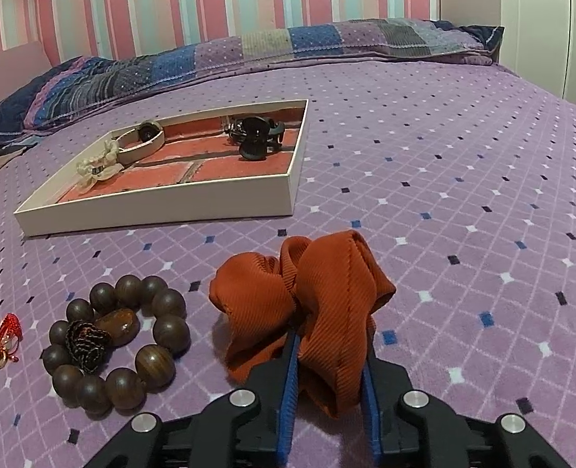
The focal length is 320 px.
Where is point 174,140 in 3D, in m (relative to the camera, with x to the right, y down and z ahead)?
(-0.172, -0.141, 0.450)

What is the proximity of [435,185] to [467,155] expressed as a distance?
0.292ft

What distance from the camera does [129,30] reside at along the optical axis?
135.7 centimetres

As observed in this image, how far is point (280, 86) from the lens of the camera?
66.8 centimetres

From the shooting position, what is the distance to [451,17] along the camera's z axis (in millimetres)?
1198

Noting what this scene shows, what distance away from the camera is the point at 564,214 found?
0.632ft

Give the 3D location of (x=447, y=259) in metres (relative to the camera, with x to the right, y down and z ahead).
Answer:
(0.096, 0.014, 0.178)

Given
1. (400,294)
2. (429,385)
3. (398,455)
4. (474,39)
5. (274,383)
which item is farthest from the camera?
(474,39)

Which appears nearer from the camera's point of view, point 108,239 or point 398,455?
point 398,455

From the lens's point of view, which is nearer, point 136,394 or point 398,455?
point 398,455

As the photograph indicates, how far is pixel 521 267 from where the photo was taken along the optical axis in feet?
0.52

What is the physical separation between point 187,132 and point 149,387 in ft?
1.31

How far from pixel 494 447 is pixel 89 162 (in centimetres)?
46.7

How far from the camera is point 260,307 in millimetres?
111

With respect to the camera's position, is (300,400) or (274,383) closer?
(274,383)

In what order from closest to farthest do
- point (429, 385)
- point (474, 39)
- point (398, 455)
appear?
point (398, 455), point (429, 385), point (474, 39)

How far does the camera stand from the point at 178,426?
6.5 centimetres

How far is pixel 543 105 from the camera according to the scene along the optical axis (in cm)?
49.0

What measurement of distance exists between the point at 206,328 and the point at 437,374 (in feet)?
0.38

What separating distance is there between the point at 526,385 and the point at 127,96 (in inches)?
48.60

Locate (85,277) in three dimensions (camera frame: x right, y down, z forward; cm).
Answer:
(-15.8, 3.0, 21.3)

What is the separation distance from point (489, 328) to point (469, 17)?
1.54 meters

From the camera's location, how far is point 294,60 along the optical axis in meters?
0.94
